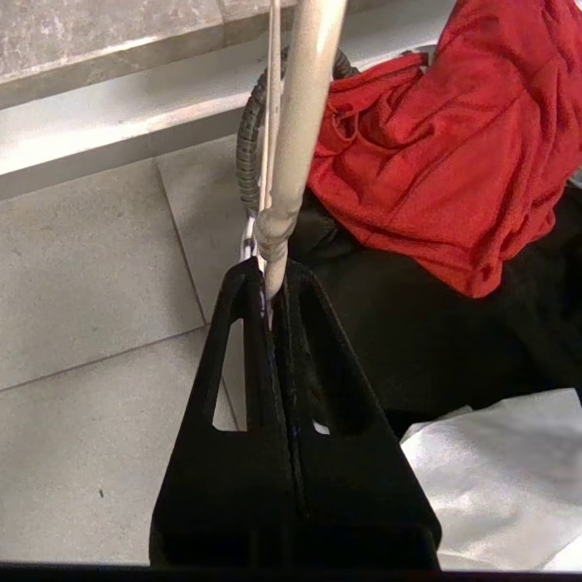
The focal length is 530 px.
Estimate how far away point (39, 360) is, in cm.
68.2
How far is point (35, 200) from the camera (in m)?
0.699
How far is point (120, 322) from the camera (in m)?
0.689
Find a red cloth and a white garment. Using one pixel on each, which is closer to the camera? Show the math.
Red cloth: at (452, 152), depth ~ 33.6 cm
White garment: at (538, 506), depth ~ 29.6 cm
Compare the depths: 29.6 < 33.6
Answer: white garment
